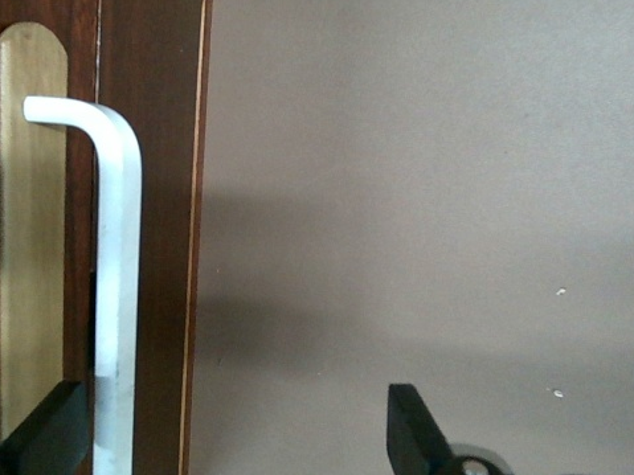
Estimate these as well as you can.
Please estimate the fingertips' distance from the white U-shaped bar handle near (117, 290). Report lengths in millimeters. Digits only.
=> 56
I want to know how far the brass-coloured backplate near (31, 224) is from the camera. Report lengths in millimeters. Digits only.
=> 153
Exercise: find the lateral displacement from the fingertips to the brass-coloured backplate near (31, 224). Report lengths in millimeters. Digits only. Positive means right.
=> -61
